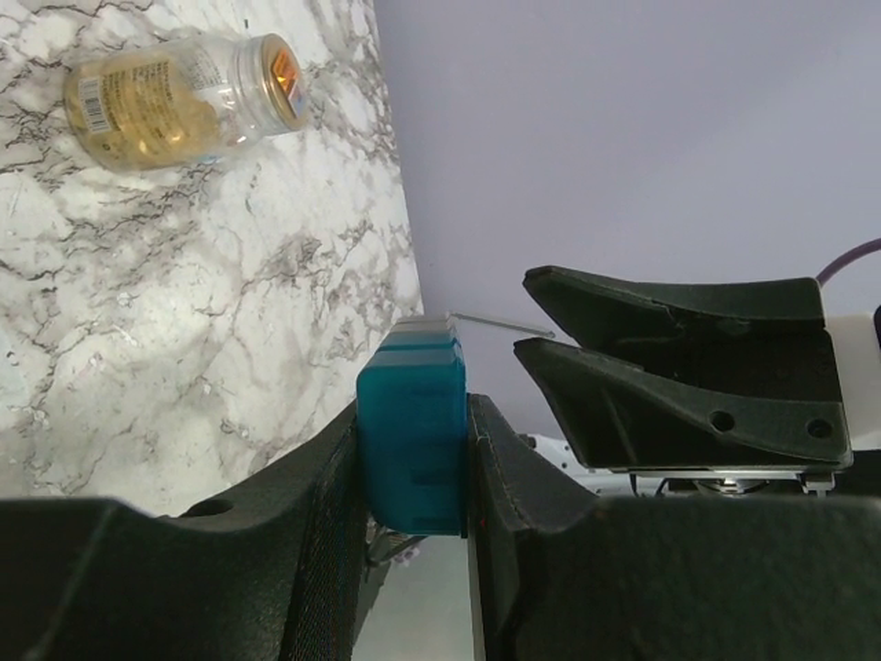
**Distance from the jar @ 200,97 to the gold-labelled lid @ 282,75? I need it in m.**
0.04 m

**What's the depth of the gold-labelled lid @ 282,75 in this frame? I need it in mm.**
229 mm

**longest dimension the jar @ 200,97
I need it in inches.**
4 in

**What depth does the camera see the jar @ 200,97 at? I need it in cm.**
22 cm

